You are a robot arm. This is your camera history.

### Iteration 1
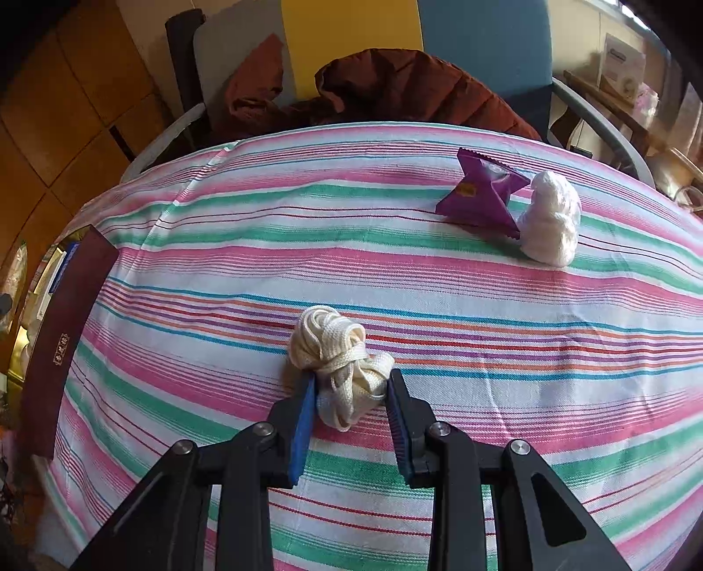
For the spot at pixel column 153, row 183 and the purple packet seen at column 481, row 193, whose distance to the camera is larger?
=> the spot at pixel column 153, row 183
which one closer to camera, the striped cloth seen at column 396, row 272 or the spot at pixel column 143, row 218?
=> the striped cloth seen at column 396, row 272
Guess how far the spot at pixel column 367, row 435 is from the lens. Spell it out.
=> eleven centimetres

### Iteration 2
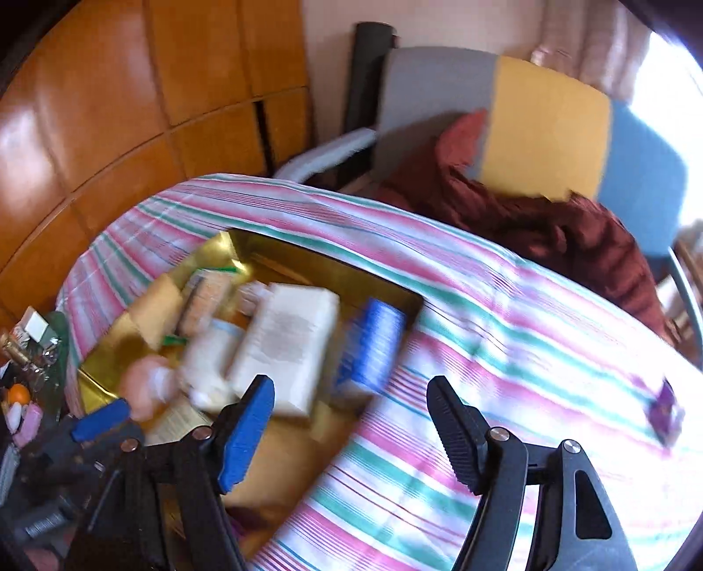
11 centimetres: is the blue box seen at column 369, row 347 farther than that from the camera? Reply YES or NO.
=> YES
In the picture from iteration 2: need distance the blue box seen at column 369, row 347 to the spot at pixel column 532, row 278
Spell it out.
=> twenty-six centimetres
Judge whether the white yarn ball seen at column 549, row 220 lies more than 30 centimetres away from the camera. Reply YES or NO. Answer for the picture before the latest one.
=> NO
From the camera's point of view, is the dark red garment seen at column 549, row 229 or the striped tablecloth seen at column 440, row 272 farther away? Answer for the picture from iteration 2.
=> the dark red garment
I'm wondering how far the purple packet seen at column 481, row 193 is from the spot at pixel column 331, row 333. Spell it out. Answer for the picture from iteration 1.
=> twelve centimetres
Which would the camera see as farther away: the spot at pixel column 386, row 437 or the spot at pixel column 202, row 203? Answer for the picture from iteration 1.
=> the spot at pixel column 202, row 203
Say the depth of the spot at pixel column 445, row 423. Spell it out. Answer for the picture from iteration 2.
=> nine centimetres
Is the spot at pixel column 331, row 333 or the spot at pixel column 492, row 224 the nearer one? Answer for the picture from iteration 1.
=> the spot at pixel column 331, row 333
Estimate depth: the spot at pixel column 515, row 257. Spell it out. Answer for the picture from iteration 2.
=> thirty-two centimetres
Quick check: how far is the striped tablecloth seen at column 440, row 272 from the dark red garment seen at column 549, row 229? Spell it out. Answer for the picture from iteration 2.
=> thirty-four centimetres
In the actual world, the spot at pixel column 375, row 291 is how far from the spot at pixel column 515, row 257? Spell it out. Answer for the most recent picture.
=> twenty-three centimetres
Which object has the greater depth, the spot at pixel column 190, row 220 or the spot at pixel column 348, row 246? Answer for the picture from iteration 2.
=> the spot at pixel column 190, row 220
